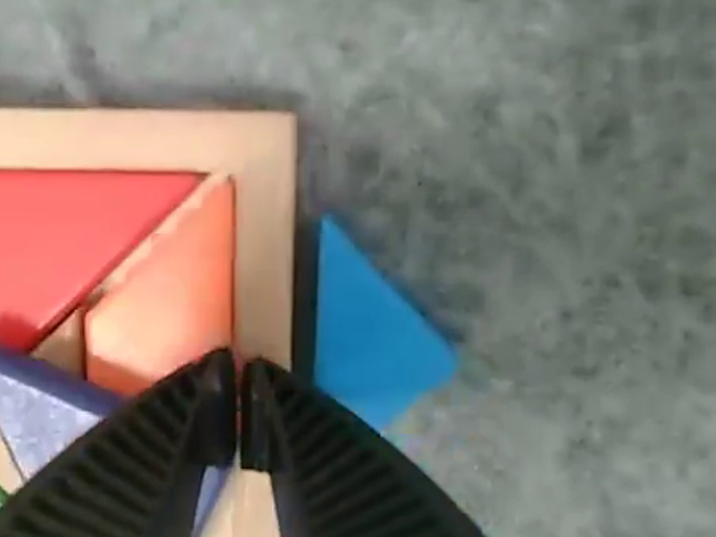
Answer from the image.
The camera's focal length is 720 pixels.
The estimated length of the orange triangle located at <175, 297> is 34 mm.
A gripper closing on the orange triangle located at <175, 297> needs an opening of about 22 mm.
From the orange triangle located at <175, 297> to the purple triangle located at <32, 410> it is 30 mm.
